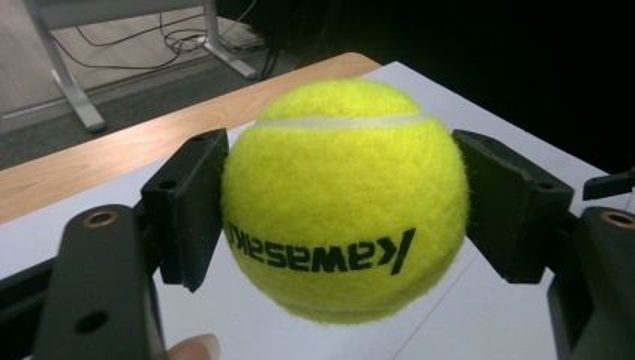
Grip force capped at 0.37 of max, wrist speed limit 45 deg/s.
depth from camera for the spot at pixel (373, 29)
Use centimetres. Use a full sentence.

From where the picture was taken, the spot at pixel (373, 29) is about 150.8 cm away.

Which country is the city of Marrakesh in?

Marrakesh is in Morocco.

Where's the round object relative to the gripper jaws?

It is held between the two black gripper jaws.

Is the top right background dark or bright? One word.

Dark

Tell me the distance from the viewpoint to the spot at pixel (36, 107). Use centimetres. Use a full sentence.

The spot at pixel (36, 107) has a depth from the camera of 144.6 cm.

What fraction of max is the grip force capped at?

0.37 of max

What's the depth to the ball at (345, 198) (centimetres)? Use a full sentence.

Looking through the camera, the ball at (345, 198) is about 7.3 cm away.

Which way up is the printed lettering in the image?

The black lettering appears upside down.

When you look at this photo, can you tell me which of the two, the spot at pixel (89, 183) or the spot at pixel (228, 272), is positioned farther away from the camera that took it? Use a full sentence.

In this photo, of the spot at pixel (89, 183) and the spot at pixel (228, 272), the more distant one is the spot at pixel (89, 183).

